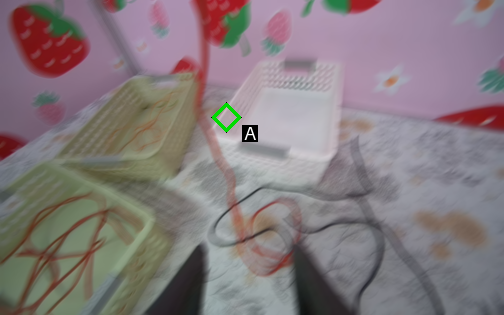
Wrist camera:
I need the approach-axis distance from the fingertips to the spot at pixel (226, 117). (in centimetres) 28.5 centimeters
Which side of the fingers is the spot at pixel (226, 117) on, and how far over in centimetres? Left 4.2 centimeters
